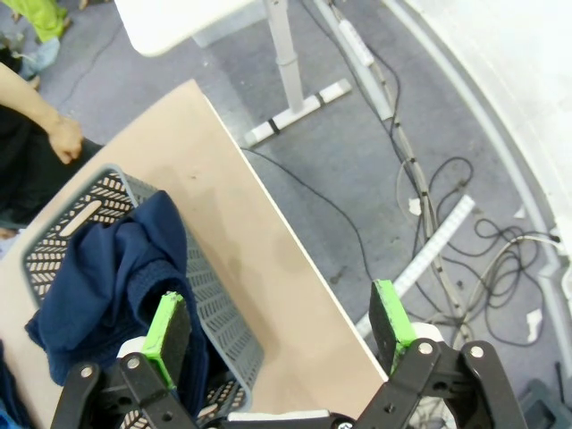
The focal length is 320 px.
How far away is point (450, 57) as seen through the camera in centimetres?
121.2

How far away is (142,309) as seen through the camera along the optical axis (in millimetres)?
258

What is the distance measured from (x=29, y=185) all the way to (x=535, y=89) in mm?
1546

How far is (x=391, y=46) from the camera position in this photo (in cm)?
128.9

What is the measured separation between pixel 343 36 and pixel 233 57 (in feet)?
1.703

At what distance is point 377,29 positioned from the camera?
4.268 feet

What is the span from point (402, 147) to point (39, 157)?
1.252m

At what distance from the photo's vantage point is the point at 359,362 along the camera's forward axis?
39.5 cm

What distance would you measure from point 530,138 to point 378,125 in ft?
2.161

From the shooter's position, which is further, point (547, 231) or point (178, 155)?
point (547, 231)

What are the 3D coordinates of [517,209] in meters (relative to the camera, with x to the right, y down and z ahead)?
(1.016, -0.059, 1.178)

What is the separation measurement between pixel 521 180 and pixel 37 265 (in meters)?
1.627

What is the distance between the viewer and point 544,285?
1.134m

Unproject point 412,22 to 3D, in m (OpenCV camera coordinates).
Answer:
(0.603, -0.950, 1.262)

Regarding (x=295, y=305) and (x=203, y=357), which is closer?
(x=203, y=357)

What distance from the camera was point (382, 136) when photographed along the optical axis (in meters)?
1.275

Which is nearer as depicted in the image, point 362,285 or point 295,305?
point 295,305

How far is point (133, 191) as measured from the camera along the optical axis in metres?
0.318

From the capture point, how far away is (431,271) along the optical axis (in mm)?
1217

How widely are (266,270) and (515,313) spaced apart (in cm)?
132.1

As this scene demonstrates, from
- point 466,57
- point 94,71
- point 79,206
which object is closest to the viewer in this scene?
point 79,206

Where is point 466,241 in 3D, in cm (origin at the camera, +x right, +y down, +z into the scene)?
(75.0, 7.8, 120.6)

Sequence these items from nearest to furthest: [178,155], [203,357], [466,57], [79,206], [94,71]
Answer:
[203,357]
[79,206]
[178,155]
[466,57]
[94,71]
